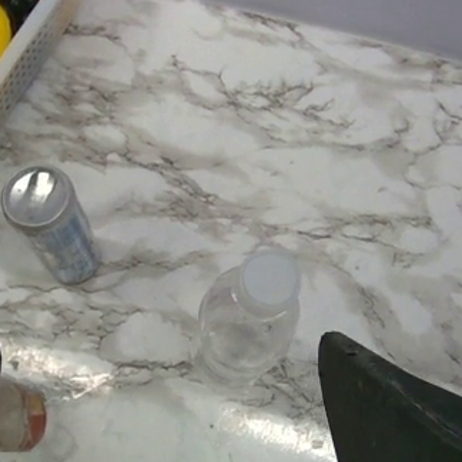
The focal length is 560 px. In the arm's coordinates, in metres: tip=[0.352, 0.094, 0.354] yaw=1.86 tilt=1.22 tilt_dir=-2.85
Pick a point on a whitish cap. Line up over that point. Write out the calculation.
Whitish cap: pixel (271, 277)
Where the gripper would land: (183, 434)
Gap right in the image ≈ 0.049 m
Gap up in the image ≈ 0.059 m
Image right, in the arm's axes = (cos(yaw), sin(yaw)) = (cos(1.86), sin(1.86)) = (-0.285, 0.958)
Image up, in the arm's axes = (-sin(yaw), cos(yaw)) = (-0.958, -0.285)
Move = gap right * image right + gap up * image up = 0.049 * (-0.285, 0.958) + 0.059 * (-0.958, -0.285) = (-0.070, 0.030) m
New position = tip + move = (0.352, 0.094) + (-0.070, 0.030) = (0.282, 0.124) m
Length of the move = sqrt((-0.070)^2 + 0.030^2) = 0.076 m
Lined up before moving (within 0.02 m)? 0.076 >= 0.02, so no
